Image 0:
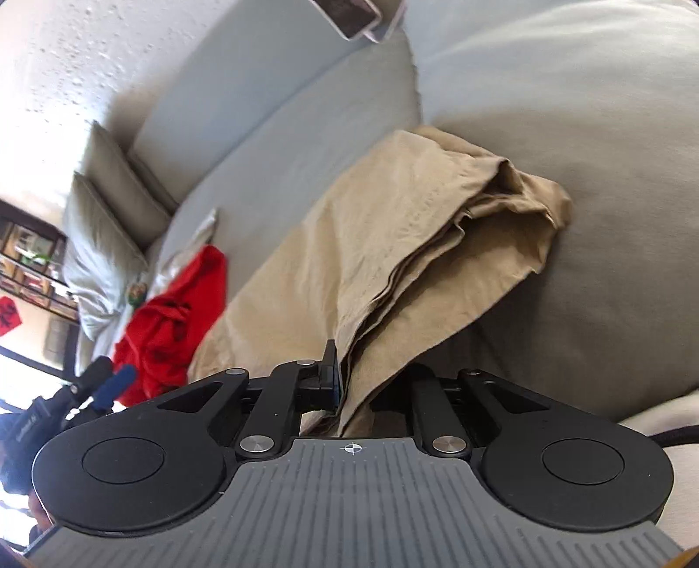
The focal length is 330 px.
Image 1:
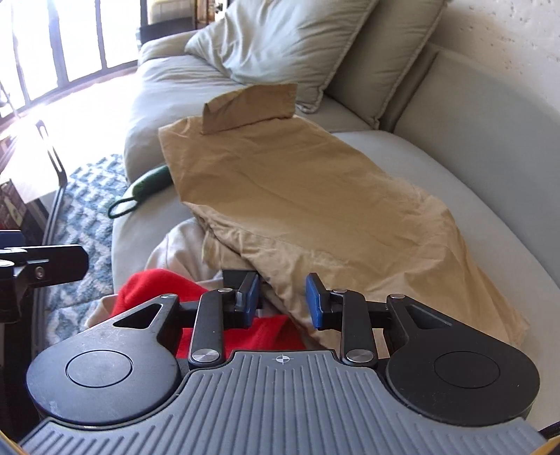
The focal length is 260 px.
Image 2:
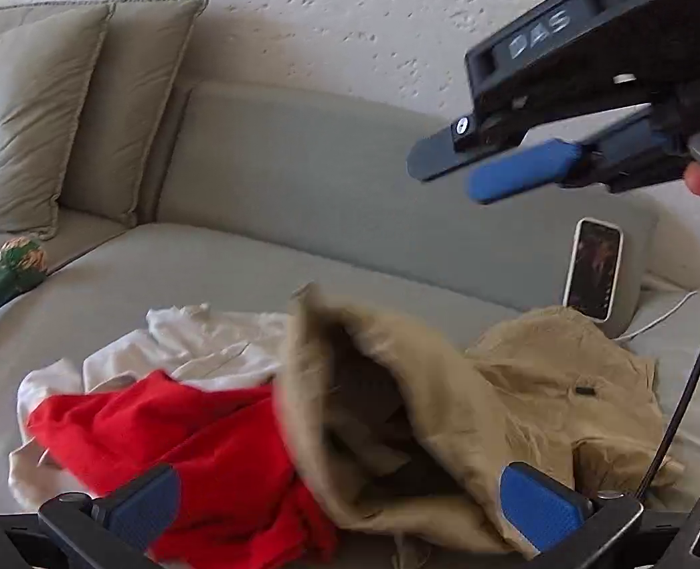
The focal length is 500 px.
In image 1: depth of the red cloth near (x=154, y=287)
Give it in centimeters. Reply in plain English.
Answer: The red cloth near (x=154, y=287) has a depth from the camera of 13.4 centimetres.
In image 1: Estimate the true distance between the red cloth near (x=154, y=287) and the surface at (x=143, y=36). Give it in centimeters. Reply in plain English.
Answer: The direct distance between the red cloth near (x=154, y=287) and the surface at (x=143, y=36) works out to 291.9 centimetres.
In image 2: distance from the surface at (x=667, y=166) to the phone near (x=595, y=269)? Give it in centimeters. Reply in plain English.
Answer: The real-world distance between the surface at (x=667, y=166) and the phone near (x=595, y=269) is approximately 63.0 centimetres.
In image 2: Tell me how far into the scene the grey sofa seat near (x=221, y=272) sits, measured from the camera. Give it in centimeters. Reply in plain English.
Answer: The distance between the lens and the grey sofa seat near (x=221, y=272) is 70.9 centimetres.
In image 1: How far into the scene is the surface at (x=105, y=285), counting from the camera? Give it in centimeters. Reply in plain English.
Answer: The surface at (x=105, y=285) is at a depth of 57.6 centimetres.
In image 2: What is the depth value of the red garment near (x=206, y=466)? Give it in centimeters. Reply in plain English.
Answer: The distance from the camera to the red garment near (x=206, y=466) is 27.9 centimetres.
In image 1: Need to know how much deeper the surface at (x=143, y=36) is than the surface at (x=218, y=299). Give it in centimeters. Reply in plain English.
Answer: The front-to-back separation from the surface at (x=218, y=299) back to the surface at (x=143, y=36) is 174.6 centimetres.
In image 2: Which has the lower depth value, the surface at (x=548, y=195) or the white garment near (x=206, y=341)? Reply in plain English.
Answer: Between the surface at (x=548, y=195) and the white garment near (x=206, y=341), the one more in the foreground is the white garment near (x=206, y=341).
